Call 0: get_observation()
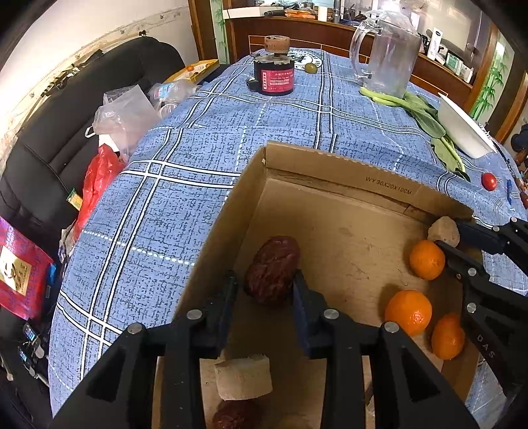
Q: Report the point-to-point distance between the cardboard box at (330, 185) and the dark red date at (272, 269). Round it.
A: About 3 inches
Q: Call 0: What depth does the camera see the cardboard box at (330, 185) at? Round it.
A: About 6 inches
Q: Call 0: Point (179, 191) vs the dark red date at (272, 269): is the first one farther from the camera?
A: Yep
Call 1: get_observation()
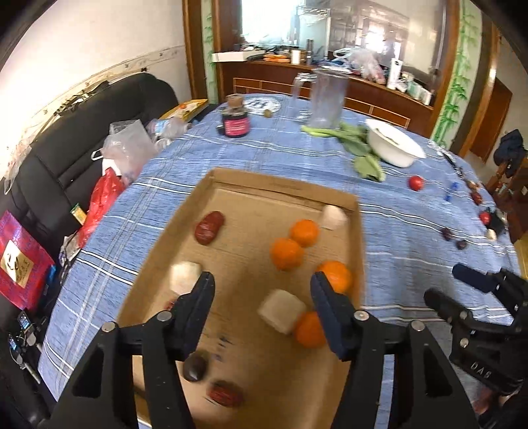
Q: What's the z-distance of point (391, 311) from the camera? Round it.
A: About 7 inches
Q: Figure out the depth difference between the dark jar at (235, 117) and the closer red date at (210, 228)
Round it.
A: About 6 inches
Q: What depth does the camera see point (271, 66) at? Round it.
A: About 32 inches
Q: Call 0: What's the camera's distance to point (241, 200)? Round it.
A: About 5 inches
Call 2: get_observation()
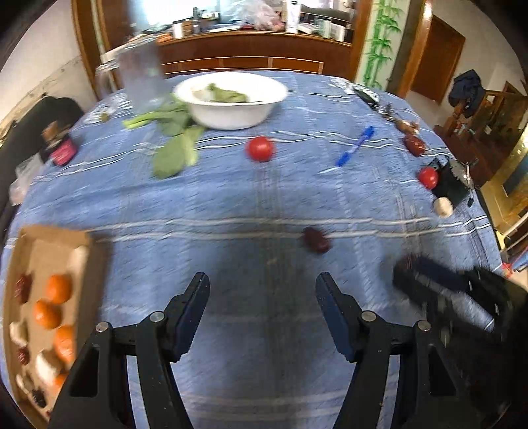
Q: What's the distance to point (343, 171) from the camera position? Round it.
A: About 8 inches
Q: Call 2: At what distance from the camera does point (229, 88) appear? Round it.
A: About 11 inches
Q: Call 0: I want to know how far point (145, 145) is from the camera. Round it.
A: About 8 inches
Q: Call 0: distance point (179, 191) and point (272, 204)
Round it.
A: About 3 inches
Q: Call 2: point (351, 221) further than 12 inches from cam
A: Nope
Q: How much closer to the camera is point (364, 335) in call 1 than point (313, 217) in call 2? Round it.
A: 5 inches
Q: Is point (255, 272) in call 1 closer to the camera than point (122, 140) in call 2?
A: Yep
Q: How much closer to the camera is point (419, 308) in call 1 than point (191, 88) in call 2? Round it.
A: 2 inches
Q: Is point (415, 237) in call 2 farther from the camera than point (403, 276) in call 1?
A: Nope
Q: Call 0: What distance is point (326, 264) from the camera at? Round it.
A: About 5 inches
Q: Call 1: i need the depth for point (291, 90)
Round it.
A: About 34 inches
